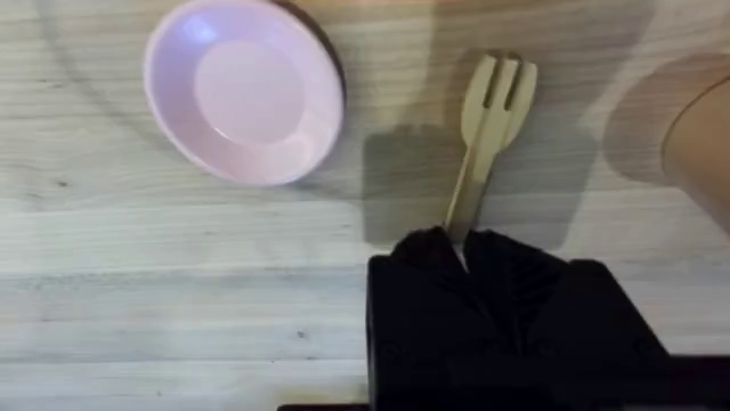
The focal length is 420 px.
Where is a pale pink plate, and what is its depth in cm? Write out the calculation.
Location: (244, 86)
Edges: (146, 93), (342, 93)
Size in the image = 342 - 146 = 196 px
Physical size ~ 7.9 cm
Distance = focal length * physical size / size in the image = 420 * 7.9 / 196 = 16.9 cm
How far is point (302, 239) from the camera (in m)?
0.23
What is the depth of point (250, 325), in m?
0.28
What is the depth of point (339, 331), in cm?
27.6
